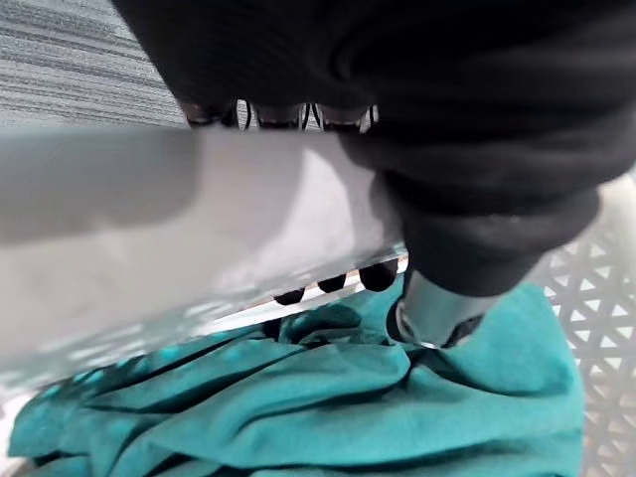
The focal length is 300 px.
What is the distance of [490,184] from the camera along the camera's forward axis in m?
0.045

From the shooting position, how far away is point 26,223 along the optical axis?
0.040m

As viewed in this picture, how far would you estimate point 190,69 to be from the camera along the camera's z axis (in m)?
0.063

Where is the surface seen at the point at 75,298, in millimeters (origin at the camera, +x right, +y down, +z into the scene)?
(-38, 8, 46)

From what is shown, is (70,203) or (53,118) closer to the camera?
(70,203)

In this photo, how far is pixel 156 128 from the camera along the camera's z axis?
0.050 m

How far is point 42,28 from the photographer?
1.652 feet

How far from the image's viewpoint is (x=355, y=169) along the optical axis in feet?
0.204

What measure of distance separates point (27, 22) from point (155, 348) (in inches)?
29.20

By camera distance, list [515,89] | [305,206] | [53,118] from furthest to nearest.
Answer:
[53,118] > [305,206] > [515,89]

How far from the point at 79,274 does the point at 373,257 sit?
6.4 cm

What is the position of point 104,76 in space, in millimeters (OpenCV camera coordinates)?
(-399, -313, 543)

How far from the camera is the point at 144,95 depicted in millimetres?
571

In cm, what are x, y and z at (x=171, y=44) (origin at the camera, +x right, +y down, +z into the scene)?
(-2.9, -3.8, 5.6)

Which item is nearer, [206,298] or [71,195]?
[71,195]

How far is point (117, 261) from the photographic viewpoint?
0.166ft

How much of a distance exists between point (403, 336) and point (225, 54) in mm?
93

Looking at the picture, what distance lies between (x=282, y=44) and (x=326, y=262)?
4.6cm

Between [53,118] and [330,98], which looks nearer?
[330,98]

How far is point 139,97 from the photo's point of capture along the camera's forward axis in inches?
22.30

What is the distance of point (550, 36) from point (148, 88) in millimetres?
716

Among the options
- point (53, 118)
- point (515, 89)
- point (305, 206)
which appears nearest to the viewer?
point (515, 89)

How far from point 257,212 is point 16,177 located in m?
0.034
